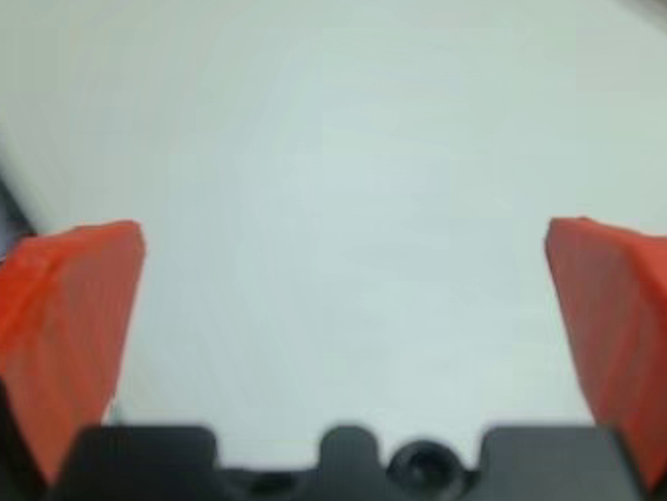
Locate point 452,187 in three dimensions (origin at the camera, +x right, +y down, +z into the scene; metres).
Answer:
(0.070, -0.037, 0.350)

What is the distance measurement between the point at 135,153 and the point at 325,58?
0.533 feet

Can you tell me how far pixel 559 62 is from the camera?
46.4 cm

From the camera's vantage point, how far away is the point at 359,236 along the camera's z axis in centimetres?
31.5

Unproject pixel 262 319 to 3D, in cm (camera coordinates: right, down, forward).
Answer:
(-3.3, 3.2, 27.3)

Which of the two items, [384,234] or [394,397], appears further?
[384,234]

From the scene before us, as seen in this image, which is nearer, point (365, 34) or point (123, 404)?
point (123, 404)

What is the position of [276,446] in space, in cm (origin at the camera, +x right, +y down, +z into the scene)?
(-2.3, 7.8, 23.1)

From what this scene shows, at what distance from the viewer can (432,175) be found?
35.6 centimetres

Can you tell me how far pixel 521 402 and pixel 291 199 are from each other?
0.162 meters

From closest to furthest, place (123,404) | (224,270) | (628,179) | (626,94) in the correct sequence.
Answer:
(123,404) → (224,270) → (628,179) → (626,94)

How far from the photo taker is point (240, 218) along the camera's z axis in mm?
317

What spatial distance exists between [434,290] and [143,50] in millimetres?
272

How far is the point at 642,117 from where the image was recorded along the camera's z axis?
1.377 ft

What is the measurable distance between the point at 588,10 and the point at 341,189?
1.121ft

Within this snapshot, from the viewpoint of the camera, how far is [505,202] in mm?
344

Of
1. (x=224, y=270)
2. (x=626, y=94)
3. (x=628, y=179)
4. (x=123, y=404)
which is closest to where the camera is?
(x=123, y=404)

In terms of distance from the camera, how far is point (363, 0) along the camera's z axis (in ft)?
1.654

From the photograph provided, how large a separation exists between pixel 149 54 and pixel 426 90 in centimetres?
19.3

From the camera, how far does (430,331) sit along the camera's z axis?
0.276 m

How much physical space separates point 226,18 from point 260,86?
9.5cm

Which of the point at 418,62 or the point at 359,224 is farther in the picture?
the point at 418,62

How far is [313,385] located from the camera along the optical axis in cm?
25.2
